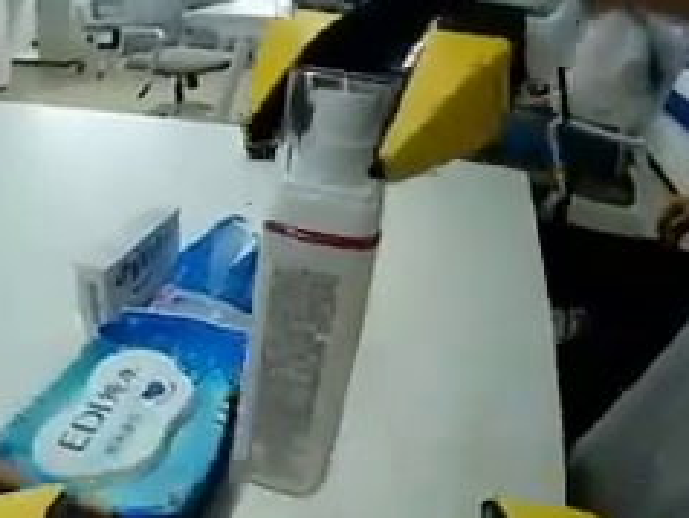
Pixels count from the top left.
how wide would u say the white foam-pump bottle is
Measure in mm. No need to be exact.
Around 27 millimeters across.
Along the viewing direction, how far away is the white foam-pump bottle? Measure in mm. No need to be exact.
Its depth is about 147 millimeters.
